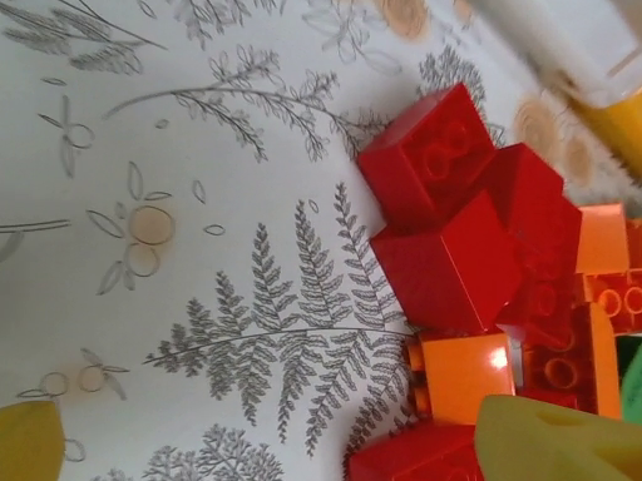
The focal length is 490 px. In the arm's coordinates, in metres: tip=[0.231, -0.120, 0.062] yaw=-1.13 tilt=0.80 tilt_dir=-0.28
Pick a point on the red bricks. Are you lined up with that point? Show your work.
Red bricks: pixel (457, 259)
Where the gripper would land if lowered straight down: (167, 384)
Gap right in the picture ≈ 0.086 m
Gap up in the picture ≈ 0.035 m
Picture right, in the arm's axes = (cos(yaw), sin(yaw)) = (cos(-1.13), sin(-1.13)) = (0.427, -0.904)
Picture up, in the arm's axes = (-sin(yaw), cos(yaw)) = (0.904, 0.427)
Move = gap right × picture right + gap up × picture up = 0.086 × (0.427, -0.904) + 0.035 × (0.904, 0.427) = (0.068, -0.063) m
Target = tip + move = (0.231, -0.120) + (0.068, -0.063) = (0.299, -0.183) m
Distance to move = √(0.068² + (-0.063)²) = 0.093 m
Lined up (within 0.02 m)? 0.093 ≥ 0.02, so no
